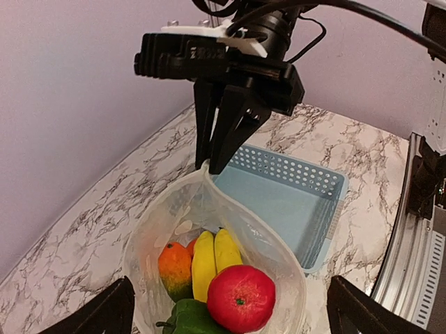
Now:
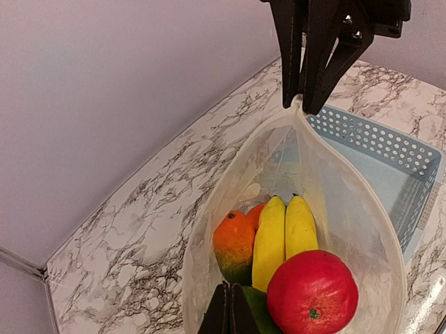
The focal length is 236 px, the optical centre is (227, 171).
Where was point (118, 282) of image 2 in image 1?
[68, 308]
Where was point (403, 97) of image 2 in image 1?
[317, 129]
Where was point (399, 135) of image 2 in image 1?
[307, 165]
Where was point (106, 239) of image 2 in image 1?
[52, 268]
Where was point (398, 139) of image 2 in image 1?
[306, 168]
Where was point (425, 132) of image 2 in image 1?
[336, 158]
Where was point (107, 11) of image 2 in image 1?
[56, 46]
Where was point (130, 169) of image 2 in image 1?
[70, 200]
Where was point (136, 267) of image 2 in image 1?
[84, 292]
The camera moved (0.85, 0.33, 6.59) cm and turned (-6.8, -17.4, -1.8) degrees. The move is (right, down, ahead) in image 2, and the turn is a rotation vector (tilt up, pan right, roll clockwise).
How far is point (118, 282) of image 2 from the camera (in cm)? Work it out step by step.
In image 1: (68, 308)
Lens distortion: too large to triangulate
Estimated depth ≈ 41.8 cm
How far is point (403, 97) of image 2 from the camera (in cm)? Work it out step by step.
In image 1: (317, 129)
Lens distortion: too large to triangulate
Estimated depth ≈ 44.4 cm
